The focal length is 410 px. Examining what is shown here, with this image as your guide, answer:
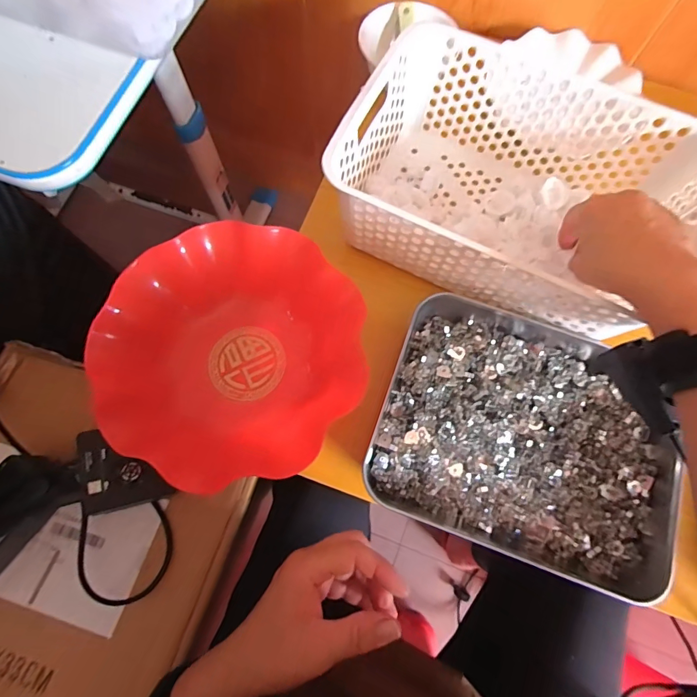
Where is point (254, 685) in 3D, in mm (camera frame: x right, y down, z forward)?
(-57, 205, 246)

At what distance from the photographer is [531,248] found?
38.6 centimetres

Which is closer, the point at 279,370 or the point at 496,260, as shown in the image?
the point at 496,260

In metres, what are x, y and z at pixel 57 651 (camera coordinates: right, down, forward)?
(-0.274, 0.286, 0.382)

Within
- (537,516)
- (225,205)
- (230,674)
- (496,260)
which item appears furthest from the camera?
(225,205)

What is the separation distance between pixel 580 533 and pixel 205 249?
16.60 inches

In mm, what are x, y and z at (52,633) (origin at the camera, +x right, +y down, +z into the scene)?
(-283, 272, 387)

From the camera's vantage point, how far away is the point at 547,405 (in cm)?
37.5

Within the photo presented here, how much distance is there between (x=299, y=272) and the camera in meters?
0.374

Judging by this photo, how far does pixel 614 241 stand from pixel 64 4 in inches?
17.25

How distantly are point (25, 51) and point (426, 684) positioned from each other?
32.74 inches

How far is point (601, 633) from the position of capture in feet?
1.263

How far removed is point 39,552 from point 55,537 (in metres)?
0.019

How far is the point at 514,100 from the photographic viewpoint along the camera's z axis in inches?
15.80

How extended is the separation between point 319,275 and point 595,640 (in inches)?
16.90

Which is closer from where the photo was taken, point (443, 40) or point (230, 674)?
point (230, 674)

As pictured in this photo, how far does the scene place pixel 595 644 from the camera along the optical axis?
1.259 ft

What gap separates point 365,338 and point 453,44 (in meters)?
0.309

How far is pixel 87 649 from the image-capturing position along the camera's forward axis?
1.258 ft

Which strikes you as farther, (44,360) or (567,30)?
(567,30)

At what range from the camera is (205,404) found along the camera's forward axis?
0.378m

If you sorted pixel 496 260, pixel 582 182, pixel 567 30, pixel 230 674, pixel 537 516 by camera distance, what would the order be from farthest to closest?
pixel 567 30, pixel 582 182, pixel 537 516, pixel 496 260, pixel 230 674

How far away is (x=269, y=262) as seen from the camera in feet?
1.247
